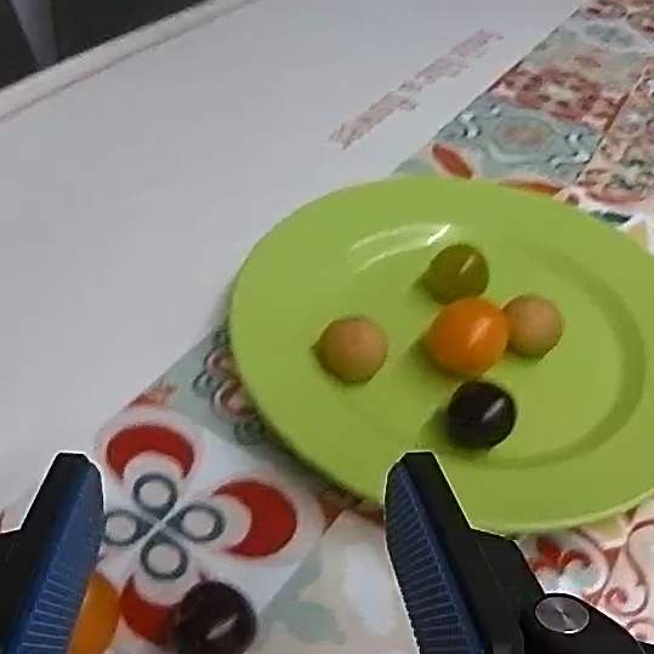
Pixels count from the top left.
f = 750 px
Does a 5cm opening suffice to grasp the orange at [465, 340] across its width? Answer yes or no.
Yes.
What is the distance between the camera and the green plate, in centimeters? Reply in plain English.
Measured from the camera, the green plate is 28.7cm away.
Depth of the orange at [465, 340] from the viewer, in centimeters? Reply in plain English.
The orange at [465, 340] is at a depth of 29.2cm.
